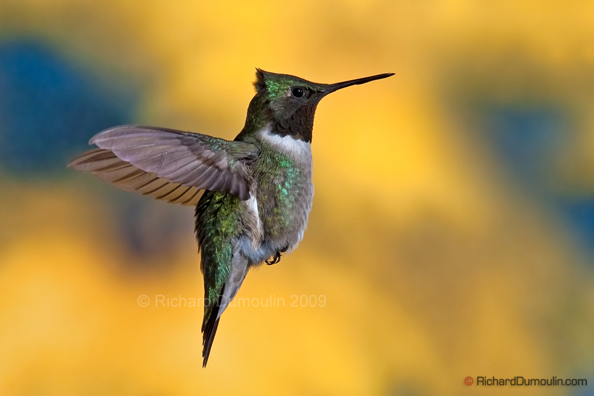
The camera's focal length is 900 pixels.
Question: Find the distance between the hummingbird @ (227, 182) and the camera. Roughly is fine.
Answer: 19 centimeters

